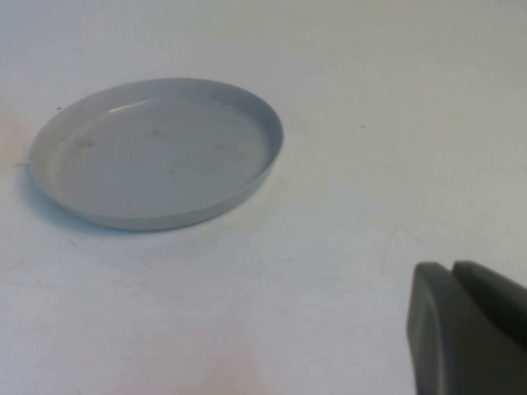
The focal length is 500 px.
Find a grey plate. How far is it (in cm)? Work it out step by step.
Position in the image: (156, 154)
Endpoints: (31, 170), (281, 139)
Apparent span = √((281 - 31)² + (170 - 139)²) = 252 px
True span ≈ 18.7 cm
Distance = focal length × true span / apparent span = 500 × 18.7 / 252 = 37.1 cm
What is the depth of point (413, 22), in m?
0.59
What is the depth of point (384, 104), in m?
0.45
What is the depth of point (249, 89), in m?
0.48
